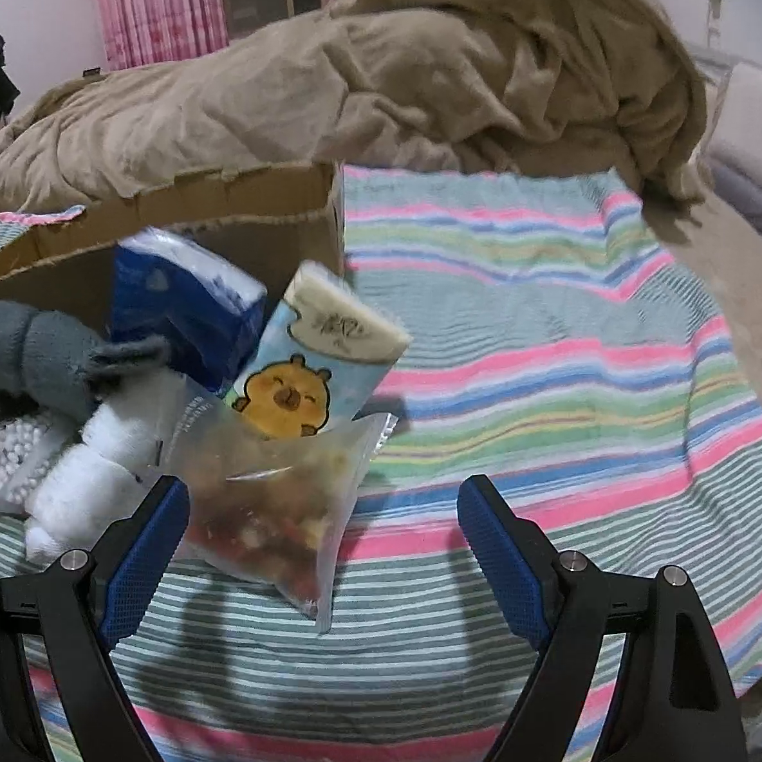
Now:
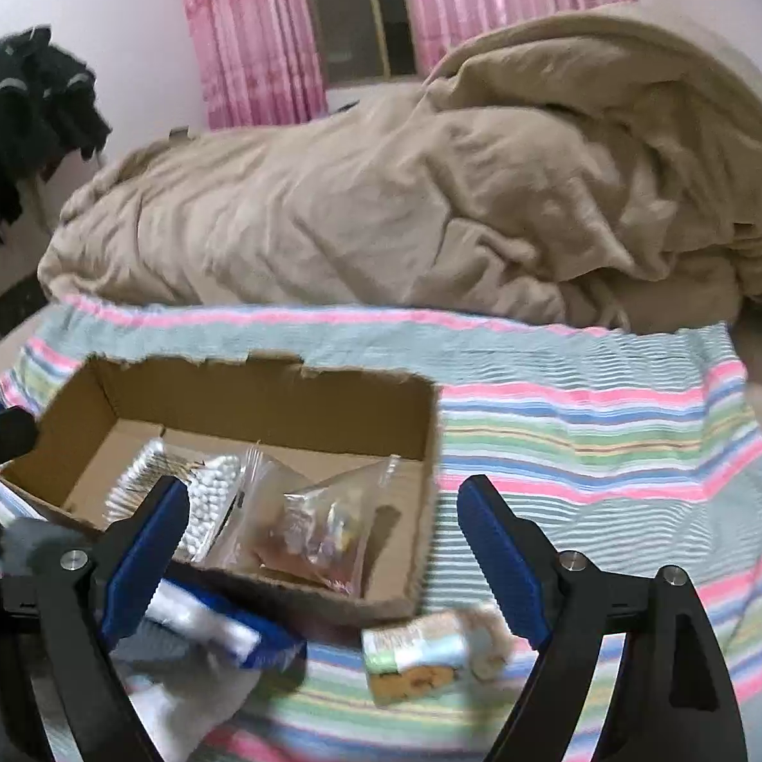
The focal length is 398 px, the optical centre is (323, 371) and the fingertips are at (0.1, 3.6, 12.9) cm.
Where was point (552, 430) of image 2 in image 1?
[457, 235]
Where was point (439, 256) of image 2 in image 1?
[340, 120]
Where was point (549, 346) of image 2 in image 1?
[447, 182]
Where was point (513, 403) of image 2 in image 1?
[417, 219]
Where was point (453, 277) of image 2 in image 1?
[353, 133]
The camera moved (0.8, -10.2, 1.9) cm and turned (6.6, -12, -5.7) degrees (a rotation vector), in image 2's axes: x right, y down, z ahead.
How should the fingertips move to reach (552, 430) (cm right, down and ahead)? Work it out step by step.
Match in image 1: (457, 235)
Lens distortion: too large to triangulate
Depth ≈ 24.4 cm
Right of the camera ≈ 16.1 cm
Down from the camera ≈ 4.2 cm
Offset = (right, down, depth) - fingertips = (16.1, 4.2, 24.4) - (0.1, 3.6, 12.9) = (16.0, 0.6, 11.5) cm
Would the fingertips close on that exact spot? no
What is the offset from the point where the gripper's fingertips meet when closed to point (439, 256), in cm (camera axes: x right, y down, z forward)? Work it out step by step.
Match in image 1: (340, 120)
Lens distortion: too large to triangulate
Depth ≈ 33.1 cm
Right of the camera ≈ 10.3 cm
Down from the camera ≈ -10.2 cm
Offset = (right, down, depth) - fingertips = (10.3, -10.2, 33.1) - (0.1, 3.6, 12.9) = (10.2, -13.8, 20.2) cm
Would the fingertips close on that exact spot? no
